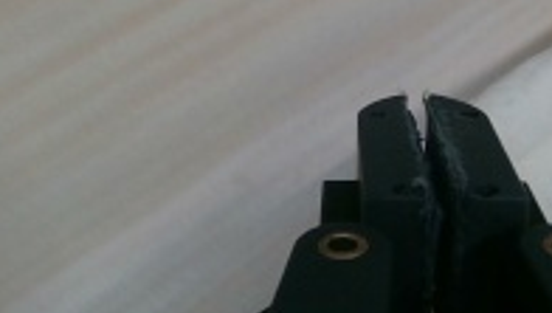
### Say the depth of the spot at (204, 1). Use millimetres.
Close to 198 millimetres.

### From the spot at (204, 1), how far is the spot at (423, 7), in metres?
I get 0.071 metres.

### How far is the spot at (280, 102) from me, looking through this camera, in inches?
The depth is 7.1 inches.

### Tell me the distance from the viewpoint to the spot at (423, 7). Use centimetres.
Looks like 19.1 centimetres.

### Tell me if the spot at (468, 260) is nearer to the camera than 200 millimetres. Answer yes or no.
yes

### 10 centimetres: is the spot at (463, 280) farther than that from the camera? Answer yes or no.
no

